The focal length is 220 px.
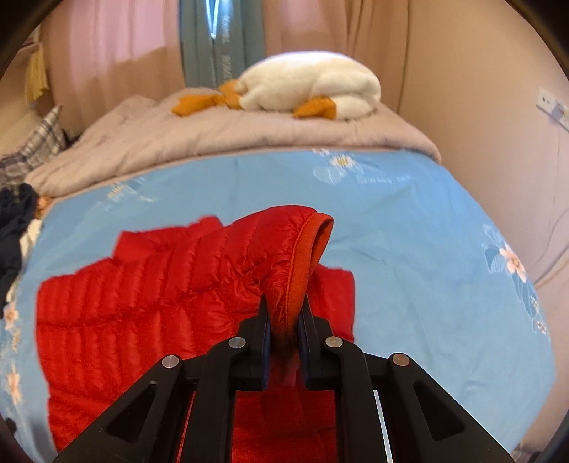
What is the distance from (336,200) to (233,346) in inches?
14.18

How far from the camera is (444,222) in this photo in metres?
0.348

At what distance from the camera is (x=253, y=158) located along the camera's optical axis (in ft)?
1.632

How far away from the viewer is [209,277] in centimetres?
15.5

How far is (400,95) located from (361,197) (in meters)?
1.221

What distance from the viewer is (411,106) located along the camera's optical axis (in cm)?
97.5

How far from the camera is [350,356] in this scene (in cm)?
6.5

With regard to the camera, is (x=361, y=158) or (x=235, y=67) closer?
(x=361, y=158)

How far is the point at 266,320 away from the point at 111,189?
621mm

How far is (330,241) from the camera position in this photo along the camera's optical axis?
0.322m

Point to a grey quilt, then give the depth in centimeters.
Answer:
[228, 139], 50.9 centimeters

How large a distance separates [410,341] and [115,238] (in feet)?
1.668

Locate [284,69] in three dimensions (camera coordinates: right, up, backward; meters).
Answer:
(0.001, 0.526, -0.507)

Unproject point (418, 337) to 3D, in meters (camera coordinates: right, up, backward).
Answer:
(0.164, -0.114, -0.215)

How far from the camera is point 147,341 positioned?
0.497 ft

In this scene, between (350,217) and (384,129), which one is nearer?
(350,217)

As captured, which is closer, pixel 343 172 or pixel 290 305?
pixel 290 305

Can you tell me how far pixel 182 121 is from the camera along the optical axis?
60.1 centimetres
